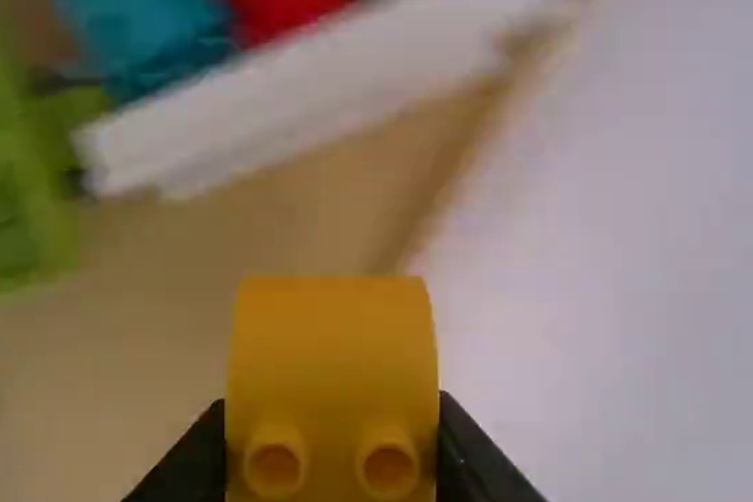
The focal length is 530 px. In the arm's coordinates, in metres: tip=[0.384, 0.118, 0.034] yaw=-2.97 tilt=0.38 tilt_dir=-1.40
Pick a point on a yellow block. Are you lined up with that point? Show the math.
Yellow block: pixel (332, 355)
Where the gripper would land: (332, 423)
Error right in the image ≈ 0.001 m
Error up in the image ≈ 0.017 m
Image right, in the arm's axes = (cos(yaw), sin(yaw)) = (cos(-2.97), sin(-2.97)) = (-0.985, -0.171)
Image up, in the arm's axes = (-sin(yaw), cos(yaw)) = (0.171, -0.985)
Move = error right · image right + error up · image up = 0.001 · (-0.985, -0.171) + 0.017 · (0.171, -0.985) = (0.002, -0.017) m
New position = tip + move = (0.384, 0.118) + (0.002, -0.017) = (0.386, 0.101) m
Distance to move = √(0.002² + (-0.017)²) = 0.017 m
Lined up (within 0.02 m)? 0.017 < 0.02, so yes
